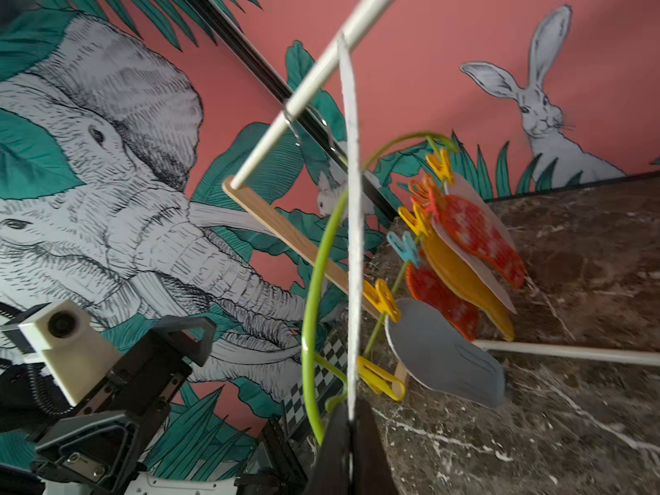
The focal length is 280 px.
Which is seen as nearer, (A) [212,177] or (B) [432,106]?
(B) [432,106]

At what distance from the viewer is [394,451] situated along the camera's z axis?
0.472m

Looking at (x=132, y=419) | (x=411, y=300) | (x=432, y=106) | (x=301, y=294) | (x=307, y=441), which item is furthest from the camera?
(x=301, y=294)

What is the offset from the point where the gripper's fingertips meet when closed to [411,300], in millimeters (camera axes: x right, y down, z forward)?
(84, 3, 209)

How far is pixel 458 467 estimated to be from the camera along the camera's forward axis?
15.11 inches

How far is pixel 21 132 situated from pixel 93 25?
0.260m

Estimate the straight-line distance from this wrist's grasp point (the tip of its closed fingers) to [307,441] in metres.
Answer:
0.668

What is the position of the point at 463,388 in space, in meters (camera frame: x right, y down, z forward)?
(0.163, 0.160, 0.323)

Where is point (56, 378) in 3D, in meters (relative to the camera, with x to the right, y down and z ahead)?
(-0.231, 0.103, 0.248)

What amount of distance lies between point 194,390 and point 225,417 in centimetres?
11.5

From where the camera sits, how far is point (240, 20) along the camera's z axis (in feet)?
2.401

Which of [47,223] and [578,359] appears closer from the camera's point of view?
[578,359]

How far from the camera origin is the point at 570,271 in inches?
16.60

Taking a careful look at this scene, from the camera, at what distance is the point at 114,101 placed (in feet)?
2.169

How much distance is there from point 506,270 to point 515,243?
0.130 meters

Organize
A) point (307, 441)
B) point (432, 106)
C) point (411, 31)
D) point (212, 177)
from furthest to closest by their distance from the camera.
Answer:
point (212, 177), point (307, 441), point (432, 106), point (411, 31)

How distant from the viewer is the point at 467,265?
1.198 ft

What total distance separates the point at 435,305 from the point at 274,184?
0.608 m

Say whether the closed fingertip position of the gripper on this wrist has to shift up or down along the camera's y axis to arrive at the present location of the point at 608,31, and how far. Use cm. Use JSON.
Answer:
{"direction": "up", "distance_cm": 32.5}

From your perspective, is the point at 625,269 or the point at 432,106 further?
the point at 432,106

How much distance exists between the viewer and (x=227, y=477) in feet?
2.532

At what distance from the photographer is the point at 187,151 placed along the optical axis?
2.383 feet

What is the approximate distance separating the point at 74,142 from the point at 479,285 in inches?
32.67

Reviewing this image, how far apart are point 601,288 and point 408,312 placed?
32.0 cm

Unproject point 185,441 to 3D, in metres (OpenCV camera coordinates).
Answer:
(-0.369, 0.467, 0.726)

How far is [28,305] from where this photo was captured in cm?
60.3

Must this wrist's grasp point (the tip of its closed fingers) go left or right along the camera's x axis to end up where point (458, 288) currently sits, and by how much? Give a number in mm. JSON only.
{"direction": "right", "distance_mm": 162}
